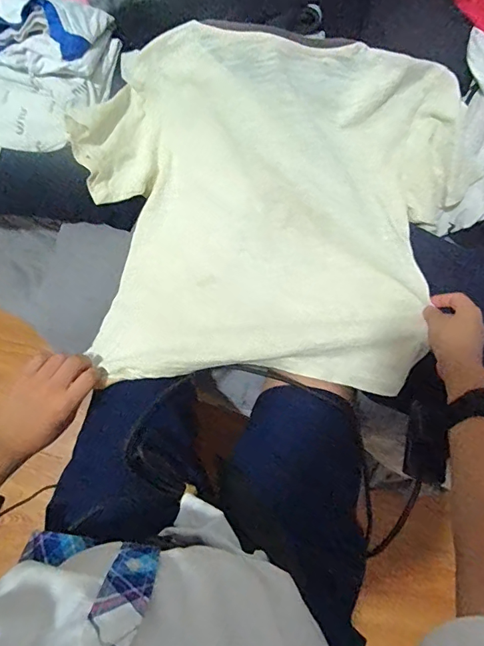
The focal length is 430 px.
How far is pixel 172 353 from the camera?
1.528 ft

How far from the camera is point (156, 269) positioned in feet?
1.712

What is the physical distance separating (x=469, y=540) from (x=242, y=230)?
0.363 metres

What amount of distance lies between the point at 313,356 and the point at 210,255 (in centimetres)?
16.9

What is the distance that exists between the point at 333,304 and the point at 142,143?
0.314 m

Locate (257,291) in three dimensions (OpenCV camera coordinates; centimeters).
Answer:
(1.8, -3.7, 49.3)

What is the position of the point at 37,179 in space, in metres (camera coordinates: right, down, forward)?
(-0.253, -0.179, 0.529)

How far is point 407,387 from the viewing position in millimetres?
457

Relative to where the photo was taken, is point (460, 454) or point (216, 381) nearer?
point (460, 454)

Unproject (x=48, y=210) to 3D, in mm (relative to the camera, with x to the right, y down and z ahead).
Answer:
(-247, -144, 546)

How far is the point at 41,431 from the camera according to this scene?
408 millimetres

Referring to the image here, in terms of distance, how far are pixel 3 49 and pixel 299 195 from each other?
402mm

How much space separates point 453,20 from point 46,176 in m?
0.508

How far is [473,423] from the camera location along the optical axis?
341mm

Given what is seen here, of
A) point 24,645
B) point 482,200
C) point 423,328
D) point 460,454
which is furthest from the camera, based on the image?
point 482,200

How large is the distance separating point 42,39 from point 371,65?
15.14 inches

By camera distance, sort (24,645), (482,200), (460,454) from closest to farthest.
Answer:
1. (24,645)
2. (460,454)
3. (482,200)

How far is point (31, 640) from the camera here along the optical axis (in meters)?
0.225

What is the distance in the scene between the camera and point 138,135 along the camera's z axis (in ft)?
1.772

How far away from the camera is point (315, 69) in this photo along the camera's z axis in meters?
0.468

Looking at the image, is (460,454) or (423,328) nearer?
(460,454)

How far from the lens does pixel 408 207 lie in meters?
0.503

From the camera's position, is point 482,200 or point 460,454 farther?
point 482,200
